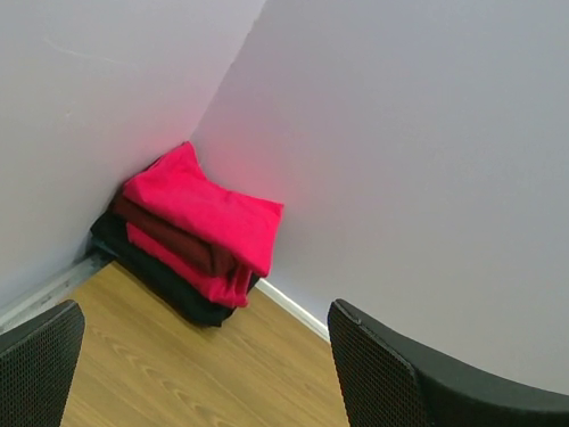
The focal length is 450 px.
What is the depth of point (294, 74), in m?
0.693
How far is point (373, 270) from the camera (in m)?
0.781
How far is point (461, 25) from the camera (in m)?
0.602
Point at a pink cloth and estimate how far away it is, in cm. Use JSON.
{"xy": [234, 221], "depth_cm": 65.4}
